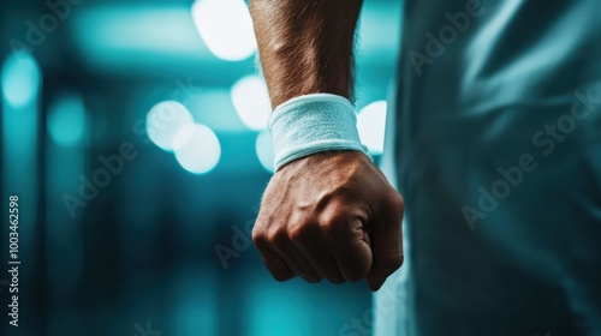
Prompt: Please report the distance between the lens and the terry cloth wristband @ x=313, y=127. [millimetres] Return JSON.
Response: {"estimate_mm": 606}

